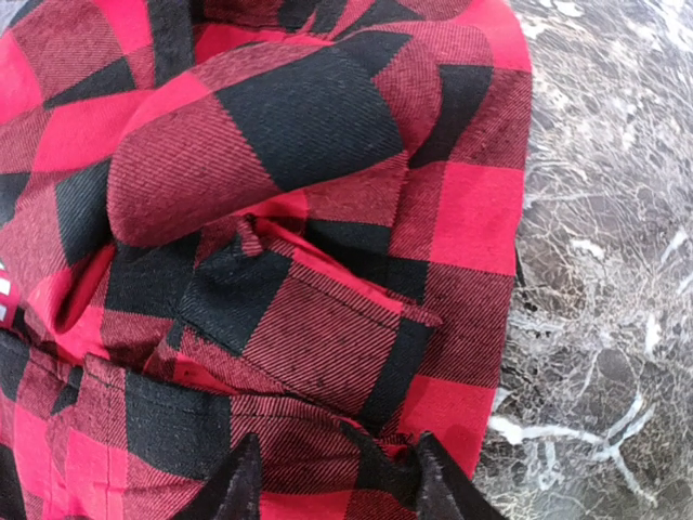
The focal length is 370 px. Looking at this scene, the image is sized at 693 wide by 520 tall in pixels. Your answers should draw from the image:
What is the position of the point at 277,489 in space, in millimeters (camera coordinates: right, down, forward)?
(-17, 66, 92)

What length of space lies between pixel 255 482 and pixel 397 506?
0.140ft

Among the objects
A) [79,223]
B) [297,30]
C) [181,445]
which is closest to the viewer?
[79,223]

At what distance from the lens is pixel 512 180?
0.350 ft

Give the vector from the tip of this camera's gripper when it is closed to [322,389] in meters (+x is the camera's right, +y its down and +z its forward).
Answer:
(-0.005, -0.016, 0.005)

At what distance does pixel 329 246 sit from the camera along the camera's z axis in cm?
11.4

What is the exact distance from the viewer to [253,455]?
0.083m

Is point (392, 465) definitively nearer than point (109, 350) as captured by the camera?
Yes

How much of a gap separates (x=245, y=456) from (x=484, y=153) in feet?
0.359

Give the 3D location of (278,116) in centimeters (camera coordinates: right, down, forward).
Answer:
(-1.2, -3.0, 7.3)

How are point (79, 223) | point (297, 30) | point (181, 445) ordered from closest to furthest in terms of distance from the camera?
1. point (79, 223)
2. point (181, 445)
3. point (297, 30)

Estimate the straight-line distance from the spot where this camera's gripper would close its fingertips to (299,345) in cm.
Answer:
3.1

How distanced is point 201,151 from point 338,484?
0.093m

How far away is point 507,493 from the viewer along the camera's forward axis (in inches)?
4.27

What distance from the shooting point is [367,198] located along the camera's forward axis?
10.9 cm

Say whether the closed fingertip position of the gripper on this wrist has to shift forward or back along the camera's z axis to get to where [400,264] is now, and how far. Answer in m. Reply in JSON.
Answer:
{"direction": "forward", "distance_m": 0.018}

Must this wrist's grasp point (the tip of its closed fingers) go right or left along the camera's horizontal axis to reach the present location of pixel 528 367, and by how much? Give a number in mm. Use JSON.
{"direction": "right", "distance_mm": 68}

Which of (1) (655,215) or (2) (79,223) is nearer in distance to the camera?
(2) (79,223)

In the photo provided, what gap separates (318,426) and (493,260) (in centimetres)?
7.1

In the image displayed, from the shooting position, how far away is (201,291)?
0.355 feet

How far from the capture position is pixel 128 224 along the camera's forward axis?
7.3 centimetres

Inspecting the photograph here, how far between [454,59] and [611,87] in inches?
4.29

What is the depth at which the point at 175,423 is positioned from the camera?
102mm

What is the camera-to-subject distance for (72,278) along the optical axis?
0.258 ft

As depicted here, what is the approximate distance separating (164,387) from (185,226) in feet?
0.189

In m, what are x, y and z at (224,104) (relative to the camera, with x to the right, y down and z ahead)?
(-0.024, -0.034, 0.073)

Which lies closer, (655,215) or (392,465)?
(392,465)
